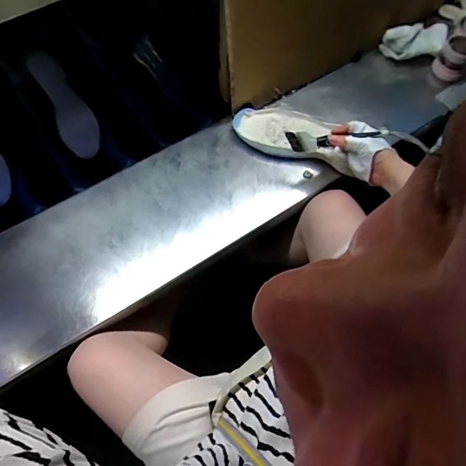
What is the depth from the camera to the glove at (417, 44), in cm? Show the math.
Edges: (378, 46), (447, 38)
Real size across the line of sight ~ 14.6 cm
Size in the image = sqrt((447 - 378)**2 + (46 - 38)**2) = 69 px
Focal length ~ 390 px
Distance = focal length * real size / size in the image = 390 * 14.6 / 69 = 82.5 cm
